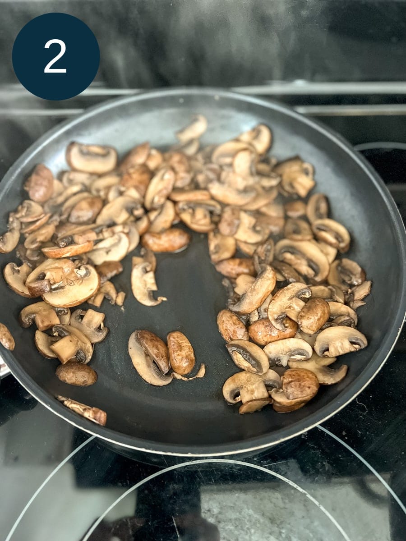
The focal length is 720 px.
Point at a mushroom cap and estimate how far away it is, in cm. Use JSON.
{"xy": [145, 363], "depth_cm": 47.2}
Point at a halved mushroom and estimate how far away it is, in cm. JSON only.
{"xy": [321, 369], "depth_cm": 46.3}
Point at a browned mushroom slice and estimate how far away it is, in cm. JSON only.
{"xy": [303, 258], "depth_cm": 51.2}
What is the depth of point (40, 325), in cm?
47.1
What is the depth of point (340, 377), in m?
0.456
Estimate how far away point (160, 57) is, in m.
0.564
